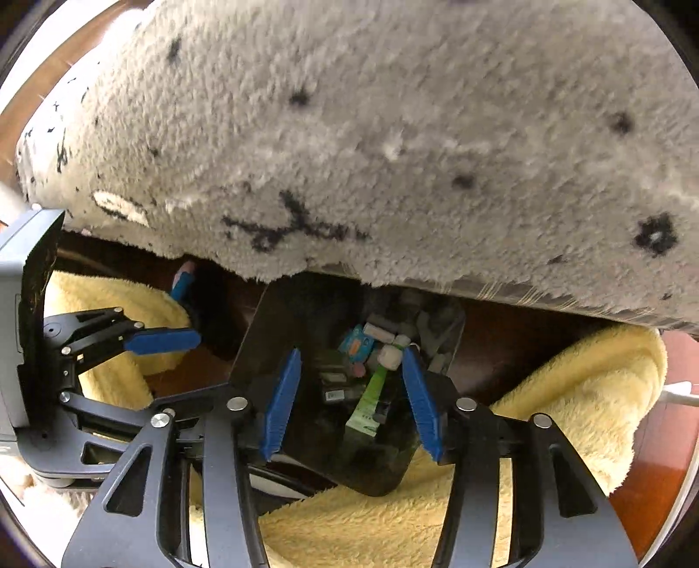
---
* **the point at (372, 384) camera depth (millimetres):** 383
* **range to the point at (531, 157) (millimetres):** 64
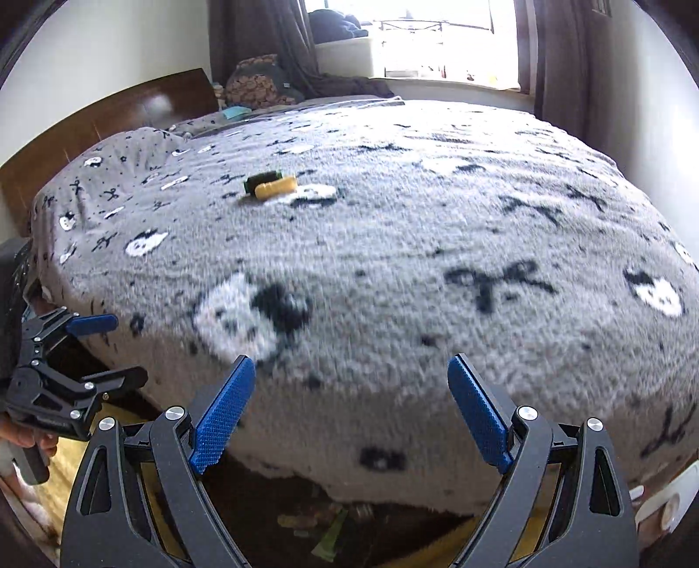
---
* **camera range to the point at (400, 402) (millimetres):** 132
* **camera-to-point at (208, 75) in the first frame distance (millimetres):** 65
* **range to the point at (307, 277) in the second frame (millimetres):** 193
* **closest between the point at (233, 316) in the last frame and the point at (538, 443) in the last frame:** point at (538, 443) in the last frame
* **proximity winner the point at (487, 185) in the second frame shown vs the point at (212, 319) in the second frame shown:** point at (212, 319) in the second frame shown
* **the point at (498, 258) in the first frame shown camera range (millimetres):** 118
